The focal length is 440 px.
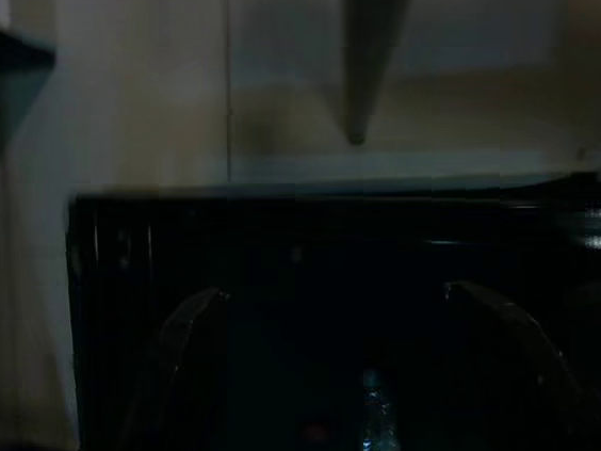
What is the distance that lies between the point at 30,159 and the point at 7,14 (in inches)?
10.61

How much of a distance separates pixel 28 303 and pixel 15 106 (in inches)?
16.12

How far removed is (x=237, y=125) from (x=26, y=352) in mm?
675

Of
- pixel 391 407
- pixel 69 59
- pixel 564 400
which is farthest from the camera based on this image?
pixel 69 59

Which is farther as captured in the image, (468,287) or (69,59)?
(69,59)

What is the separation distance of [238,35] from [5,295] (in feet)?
2.445

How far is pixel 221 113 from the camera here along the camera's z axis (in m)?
0.777

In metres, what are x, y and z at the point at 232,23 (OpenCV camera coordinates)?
(-0.116, -0.346, 0.749)

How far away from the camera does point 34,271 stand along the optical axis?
906mm

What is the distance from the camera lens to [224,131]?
0.785m

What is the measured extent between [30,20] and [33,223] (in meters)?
0.400

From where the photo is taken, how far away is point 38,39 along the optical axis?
0.851m

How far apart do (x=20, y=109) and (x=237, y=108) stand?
463 mm

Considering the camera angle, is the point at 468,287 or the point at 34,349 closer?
the point at 468,287

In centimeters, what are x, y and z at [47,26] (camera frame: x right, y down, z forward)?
(-49.3, -38.8, 84.6)

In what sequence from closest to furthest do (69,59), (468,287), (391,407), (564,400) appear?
1. (564,400)
2. (468,287)
3. (391,407)
4. (69,59)

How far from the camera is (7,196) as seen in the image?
90.9 centimetres

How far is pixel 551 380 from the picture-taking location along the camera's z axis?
72 millimetres

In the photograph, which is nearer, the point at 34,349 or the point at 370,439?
the point at 370,439

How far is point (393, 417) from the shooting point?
59.6cm

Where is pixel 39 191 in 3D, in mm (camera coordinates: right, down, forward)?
(-533, -70, 882)

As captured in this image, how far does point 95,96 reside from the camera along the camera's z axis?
2.748 ft

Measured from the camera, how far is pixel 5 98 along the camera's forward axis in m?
0.880
